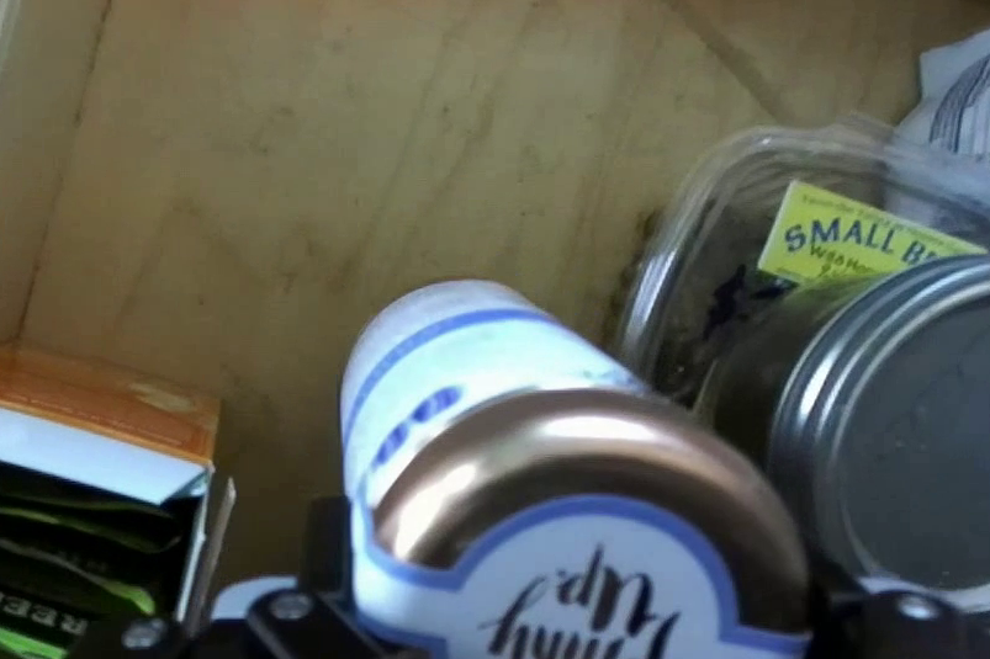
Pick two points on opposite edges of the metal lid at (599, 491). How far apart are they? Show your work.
Physical size ≈ 5.5 cm
Opposite edges: (415, 458), (796, 528)
Apparent size = √((796 − 415)² + (528 − 458)²) = 387 px
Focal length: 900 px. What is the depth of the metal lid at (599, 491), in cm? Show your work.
Depth = focal length × physical size / apparent size = 900 × 5.5 / 387 = 12.8 cm
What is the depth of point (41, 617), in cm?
18.6
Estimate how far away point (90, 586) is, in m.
0.19
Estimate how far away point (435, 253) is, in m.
0.30
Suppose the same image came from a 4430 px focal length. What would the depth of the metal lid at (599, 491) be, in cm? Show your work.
Depth = focal length × physical size / apparent size = 4430 × 5.5 / 387 = 63.0 cm
